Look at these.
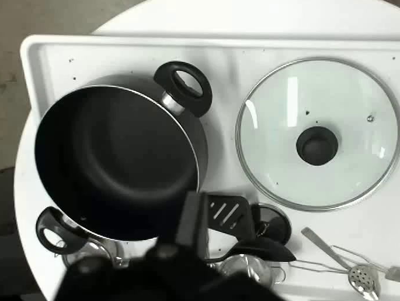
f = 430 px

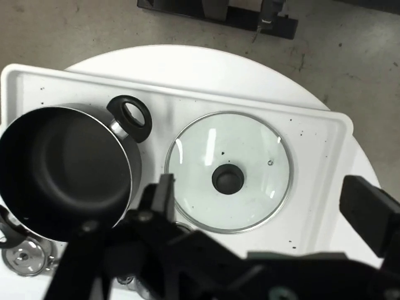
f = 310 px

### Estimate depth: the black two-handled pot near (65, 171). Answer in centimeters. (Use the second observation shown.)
63.2 cm

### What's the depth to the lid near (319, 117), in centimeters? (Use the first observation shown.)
63.0 cm

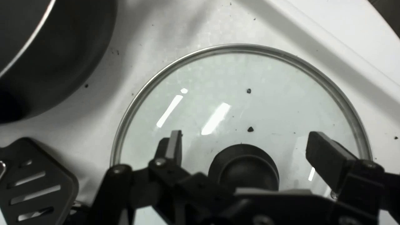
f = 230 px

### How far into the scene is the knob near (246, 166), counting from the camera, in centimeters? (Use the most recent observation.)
17.7 cm

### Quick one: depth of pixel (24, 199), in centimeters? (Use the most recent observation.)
21.0 cm

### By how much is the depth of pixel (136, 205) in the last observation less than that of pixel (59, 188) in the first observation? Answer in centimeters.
57.4 cm

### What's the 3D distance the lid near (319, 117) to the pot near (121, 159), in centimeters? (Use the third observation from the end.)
33.6 cm

